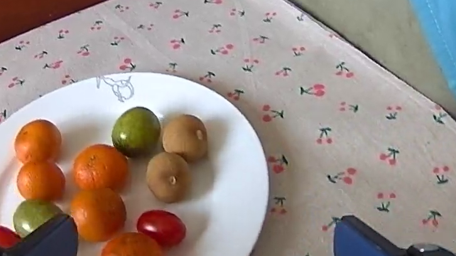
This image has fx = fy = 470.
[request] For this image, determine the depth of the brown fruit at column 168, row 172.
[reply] around 10.0 inches
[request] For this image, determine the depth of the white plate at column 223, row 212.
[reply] around 9.8 inches
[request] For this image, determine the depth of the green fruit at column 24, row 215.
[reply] around 9.6 inches
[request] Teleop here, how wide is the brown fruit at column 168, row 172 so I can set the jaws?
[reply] around 1.0 inches
